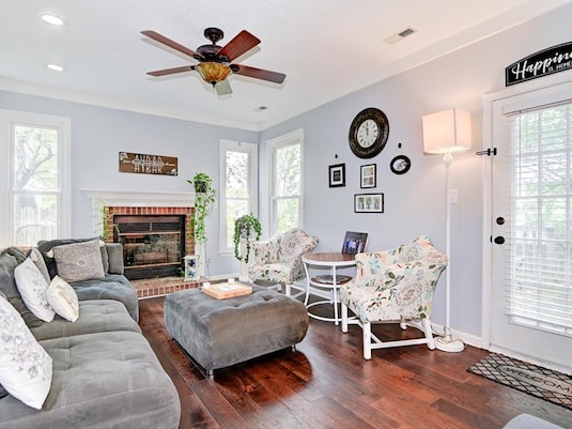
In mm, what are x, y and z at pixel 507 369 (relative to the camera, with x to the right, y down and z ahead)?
(1688, 1181, 2528)

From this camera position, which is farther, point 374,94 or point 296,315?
point 374,94

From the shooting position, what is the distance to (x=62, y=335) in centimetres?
220

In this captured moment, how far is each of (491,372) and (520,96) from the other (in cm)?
218

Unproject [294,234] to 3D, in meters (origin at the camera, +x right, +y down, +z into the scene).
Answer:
(0.13, 0.29, 4.83)

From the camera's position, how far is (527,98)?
2677 millimetres

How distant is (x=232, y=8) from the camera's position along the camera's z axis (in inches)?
107

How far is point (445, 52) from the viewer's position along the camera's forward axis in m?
3.23

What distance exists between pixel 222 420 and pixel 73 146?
4312 millimetres

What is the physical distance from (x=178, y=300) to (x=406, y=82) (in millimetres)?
3179

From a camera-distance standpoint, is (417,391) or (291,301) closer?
(417,391)

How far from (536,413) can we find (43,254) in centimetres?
443

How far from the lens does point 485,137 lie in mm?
2952

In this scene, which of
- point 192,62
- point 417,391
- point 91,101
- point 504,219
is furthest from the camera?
point 91,101

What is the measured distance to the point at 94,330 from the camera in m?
2.27

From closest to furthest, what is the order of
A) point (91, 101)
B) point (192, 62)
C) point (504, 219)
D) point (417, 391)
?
1. point (417, 391)
2. point (504, 219)
3. point (192, 62)
4. point (91, 101)

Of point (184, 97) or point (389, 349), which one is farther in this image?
point (184, 97)

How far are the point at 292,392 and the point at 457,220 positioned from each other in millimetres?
2139

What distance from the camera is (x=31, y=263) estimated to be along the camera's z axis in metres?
2.56

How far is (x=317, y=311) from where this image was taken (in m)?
4.14

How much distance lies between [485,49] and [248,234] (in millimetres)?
4120

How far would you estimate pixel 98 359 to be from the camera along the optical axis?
1745mm

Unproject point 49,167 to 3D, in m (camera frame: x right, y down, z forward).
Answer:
(-3.14, -0.62, 4.61)
